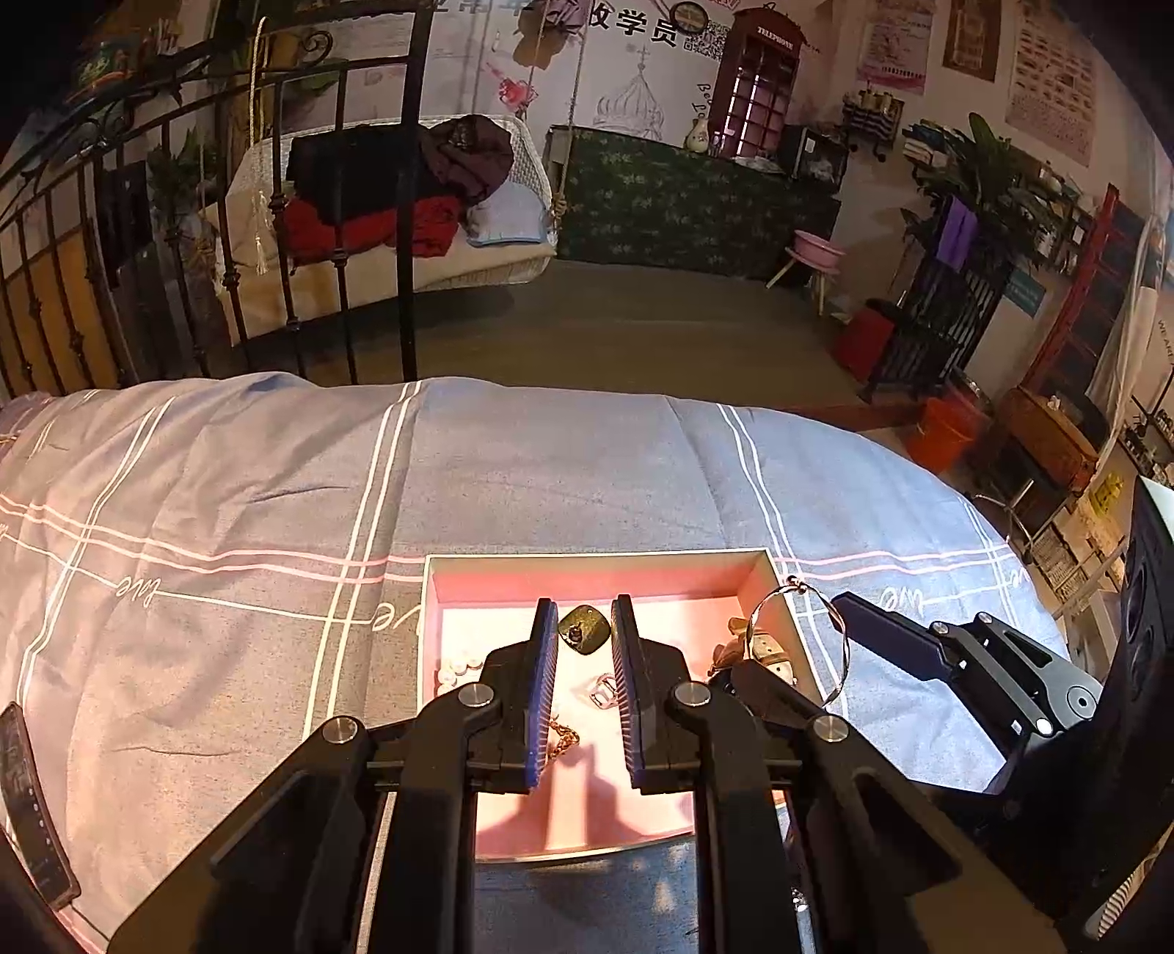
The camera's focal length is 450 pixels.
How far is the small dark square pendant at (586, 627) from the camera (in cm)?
13.4
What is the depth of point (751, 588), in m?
0.27
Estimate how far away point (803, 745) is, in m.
0.06
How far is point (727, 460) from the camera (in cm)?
38.0
